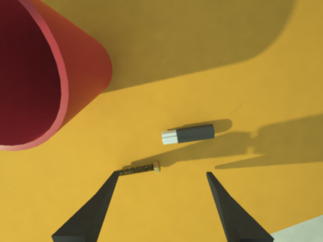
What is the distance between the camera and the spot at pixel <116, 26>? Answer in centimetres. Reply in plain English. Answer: It's 12.7 cm away.
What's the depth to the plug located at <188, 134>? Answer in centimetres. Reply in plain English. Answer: About 14.4 cm.
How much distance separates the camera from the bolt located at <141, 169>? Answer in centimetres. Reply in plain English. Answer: Somewhere near 16.6 cm.
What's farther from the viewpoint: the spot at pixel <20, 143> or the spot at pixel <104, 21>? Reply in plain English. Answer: The spot at pixel <104, 21> is the farther one.
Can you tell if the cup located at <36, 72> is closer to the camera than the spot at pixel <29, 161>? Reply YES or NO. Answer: YES
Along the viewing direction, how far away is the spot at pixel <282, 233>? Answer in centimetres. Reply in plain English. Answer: Looks like 42.6 cm.
